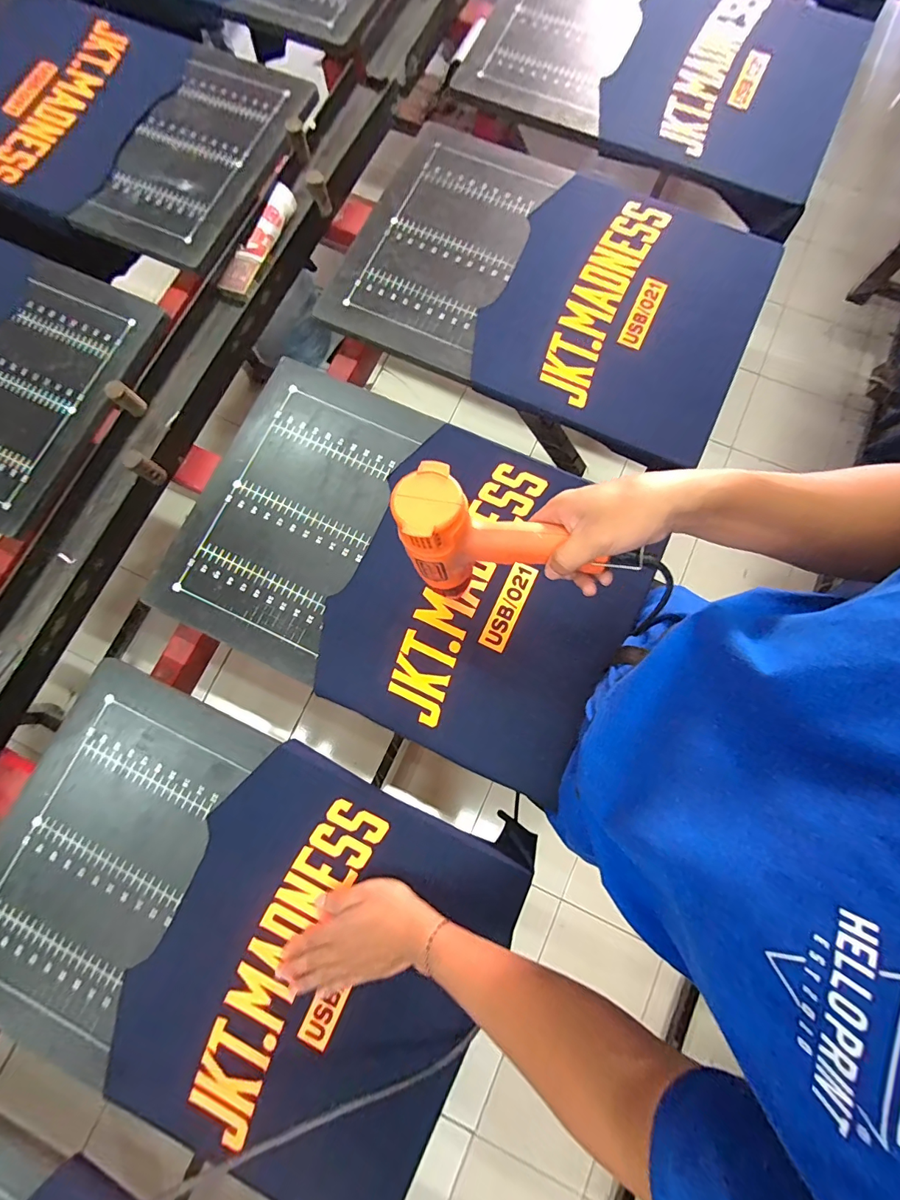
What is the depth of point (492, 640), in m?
0.566
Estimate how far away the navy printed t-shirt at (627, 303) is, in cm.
64.5
